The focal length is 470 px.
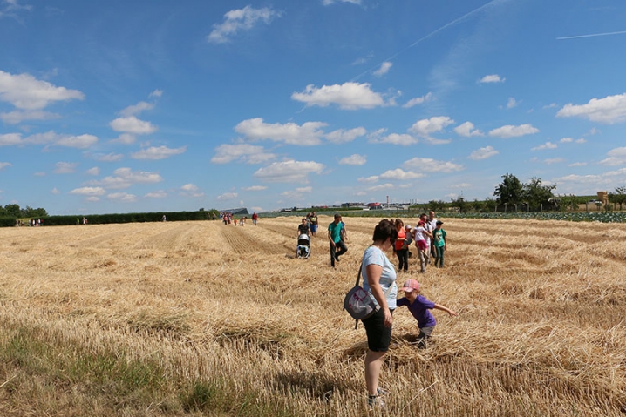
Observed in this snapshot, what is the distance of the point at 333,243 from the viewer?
13887 mm

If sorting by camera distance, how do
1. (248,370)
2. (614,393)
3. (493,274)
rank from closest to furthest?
(614,393), (248,370), (493,274)

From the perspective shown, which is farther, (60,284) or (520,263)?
(520,263)

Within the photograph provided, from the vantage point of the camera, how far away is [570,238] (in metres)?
22.8

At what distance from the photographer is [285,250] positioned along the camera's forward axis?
22436 millimetres

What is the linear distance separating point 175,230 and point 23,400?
1768 inches

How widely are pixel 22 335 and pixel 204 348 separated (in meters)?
2.82

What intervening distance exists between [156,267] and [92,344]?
28.8 ft

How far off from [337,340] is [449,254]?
41.7ft

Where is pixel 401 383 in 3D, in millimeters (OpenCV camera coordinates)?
(887, 1756, 4665)

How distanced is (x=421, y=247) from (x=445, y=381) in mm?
8172

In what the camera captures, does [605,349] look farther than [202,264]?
No

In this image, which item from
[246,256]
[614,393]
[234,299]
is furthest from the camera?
[246,256]

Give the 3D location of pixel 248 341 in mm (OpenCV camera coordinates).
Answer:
(-856, 1787, 6262)

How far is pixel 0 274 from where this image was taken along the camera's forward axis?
519 inches

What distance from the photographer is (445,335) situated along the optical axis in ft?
17.7

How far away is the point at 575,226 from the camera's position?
28.8 m

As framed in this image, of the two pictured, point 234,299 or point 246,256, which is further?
point 246,256

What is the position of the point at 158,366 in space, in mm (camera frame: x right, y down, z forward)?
(-1749, 1787, 5310)

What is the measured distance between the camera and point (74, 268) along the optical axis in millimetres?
15629

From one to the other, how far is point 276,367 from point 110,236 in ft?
124

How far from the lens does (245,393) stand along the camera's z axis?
15.2 ft

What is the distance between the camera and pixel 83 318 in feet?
25.3
